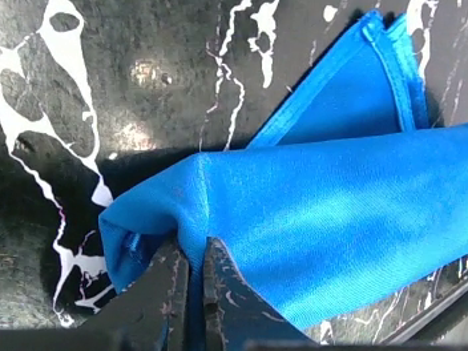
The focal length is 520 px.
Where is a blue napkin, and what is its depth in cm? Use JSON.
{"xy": [347, 201], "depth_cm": 17.6}
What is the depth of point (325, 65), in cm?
18.4
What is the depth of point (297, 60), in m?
0.17
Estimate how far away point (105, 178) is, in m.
0.14
